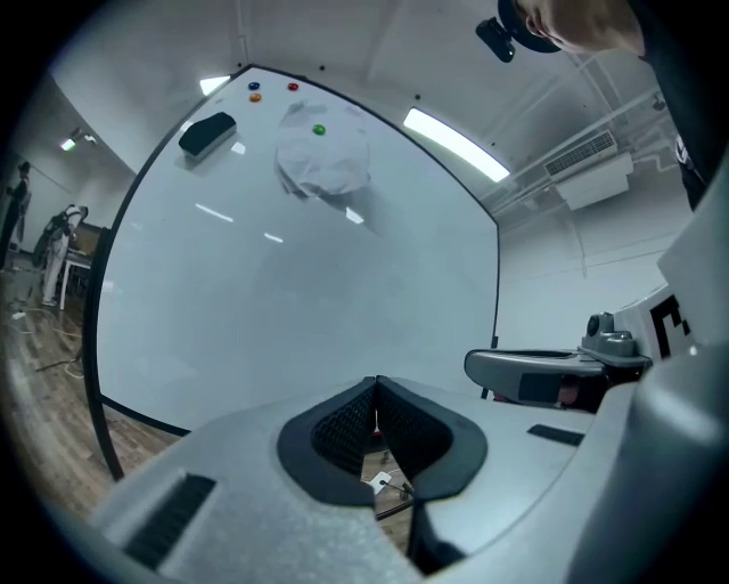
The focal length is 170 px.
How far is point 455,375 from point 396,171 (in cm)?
64.9

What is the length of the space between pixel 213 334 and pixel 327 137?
462 mm

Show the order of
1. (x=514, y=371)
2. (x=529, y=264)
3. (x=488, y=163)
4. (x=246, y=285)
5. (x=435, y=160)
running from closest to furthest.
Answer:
(x=514, y=371) < (x=246, y=285) < (x=435, y=160) < (x=488, y=163) < (x=529, y=264)

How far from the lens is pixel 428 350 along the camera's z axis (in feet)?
1.452

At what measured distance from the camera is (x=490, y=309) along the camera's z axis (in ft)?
2.103

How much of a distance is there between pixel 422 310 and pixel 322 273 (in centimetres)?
26.6

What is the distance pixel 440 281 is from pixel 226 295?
499 mm

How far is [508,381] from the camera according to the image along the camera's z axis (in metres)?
0.092

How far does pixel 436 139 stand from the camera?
4.128 feet

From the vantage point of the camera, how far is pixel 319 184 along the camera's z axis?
0.299 metres

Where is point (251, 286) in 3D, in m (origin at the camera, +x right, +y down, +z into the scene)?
(-0.199, -0.009, 0.252)

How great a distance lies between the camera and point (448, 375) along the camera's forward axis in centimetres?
48.6

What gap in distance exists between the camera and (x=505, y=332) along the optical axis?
1.898 meters

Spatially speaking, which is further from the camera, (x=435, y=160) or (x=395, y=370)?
(x=435, y=160)

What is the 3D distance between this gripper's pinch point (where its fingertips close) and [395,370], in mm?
309

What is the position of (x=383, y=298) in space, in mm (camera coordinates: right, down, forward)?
(27, 13, 377)

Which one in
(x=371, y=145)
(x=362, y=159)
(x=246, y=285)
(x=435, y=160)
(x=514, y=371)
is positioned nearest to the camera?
(x=514, y=371)

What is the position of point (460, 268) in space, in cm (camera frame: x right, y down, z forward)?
(29.8, -7.9, 53.2)

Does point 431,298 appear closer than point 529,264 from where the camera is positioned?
Yes

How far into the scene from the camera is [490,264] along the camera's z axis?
65.7 centimetres

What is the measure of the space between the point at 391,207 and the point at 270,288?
0.327m

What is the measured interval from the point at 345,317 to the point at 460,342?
41.0 centimetres

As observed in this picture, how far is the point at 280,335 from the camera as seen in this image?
0.272 metres

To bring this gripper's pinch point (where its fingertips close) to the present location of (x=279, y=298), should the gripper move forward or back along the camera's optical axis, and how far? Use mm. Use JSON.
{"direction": "forward", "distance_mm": 165}

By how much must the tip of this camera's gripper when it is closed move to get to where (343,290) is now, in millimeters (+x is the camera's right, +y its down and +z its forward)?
(-62, -58, 223)

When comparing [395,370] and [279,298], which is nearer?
[279,298]

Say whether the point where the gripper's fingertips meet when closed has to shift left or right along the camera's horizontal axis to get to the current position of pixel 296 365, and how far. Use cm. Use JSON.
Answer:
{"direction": "left", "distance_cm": 14.1}
